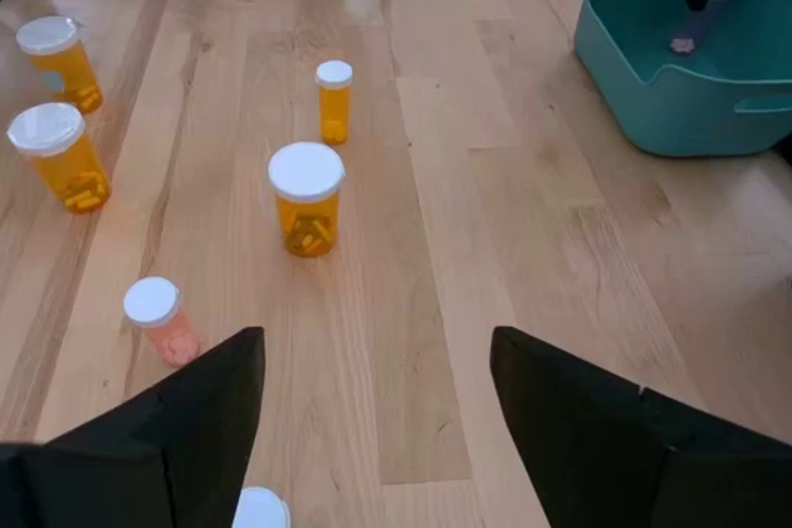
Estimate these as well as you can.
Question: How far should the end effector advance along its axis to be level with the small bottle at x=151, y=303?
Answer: 12.1 centimetres.

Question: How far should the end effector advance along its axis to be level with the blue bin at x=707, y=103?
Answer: 25.8 centimetres.

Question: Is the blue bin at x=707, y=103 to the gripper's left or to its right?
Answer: Right.

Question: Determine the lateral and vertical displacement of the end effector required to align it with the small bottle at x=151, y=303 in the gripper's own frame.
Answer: Left by 10.0 centimetres, down by 4.8 centimetres.

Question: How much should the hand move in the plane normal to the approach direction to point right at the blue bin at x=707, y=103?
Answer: Right by 25.4 centimetres, up by 4.1 centimetres.

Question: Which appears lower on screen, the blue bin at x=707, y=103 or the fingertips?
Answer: The fingertips.

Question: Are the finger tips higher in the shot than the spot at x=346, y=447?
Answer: Yes.

